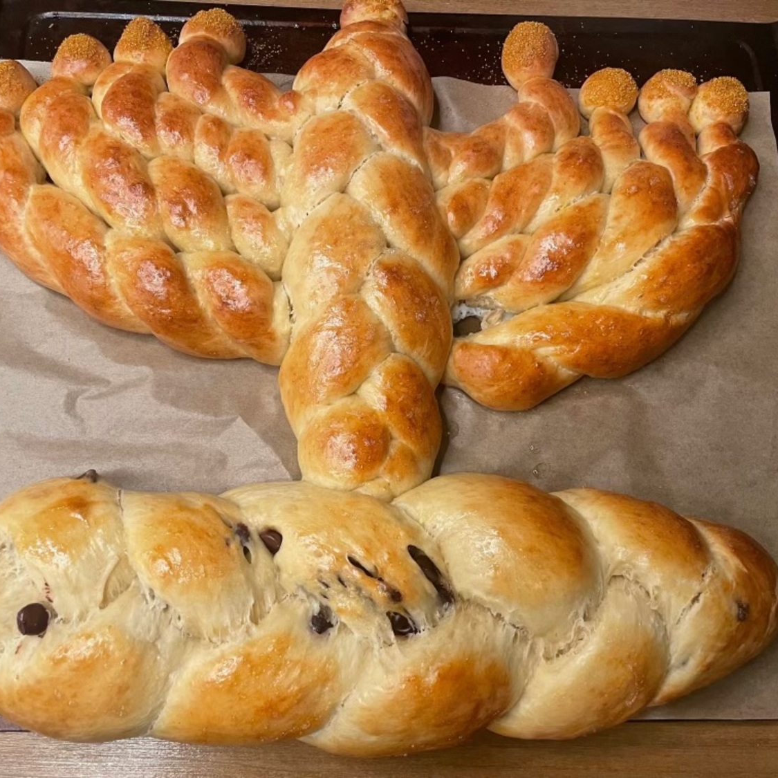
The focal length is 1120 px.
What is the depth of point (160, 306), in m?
0.525
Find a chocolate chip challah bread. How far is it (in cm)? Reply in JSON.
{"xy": [345, 609], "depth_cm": 45.2}
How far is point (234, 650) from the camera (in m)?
0.447
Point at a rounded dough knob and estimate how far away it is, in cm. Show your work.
Pixel: (530, 53)
Opposite edges: (514, 87), (542, 24)
Apparent size = √((542 - 514)² + (87 - 24)²) = 69 px
True size ≈ 3.9 cm
Depth = focal length · true size / apparent size = 1120 · 3.9 / 69 = 63.3 cm
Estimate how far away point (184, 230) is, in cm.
53.4
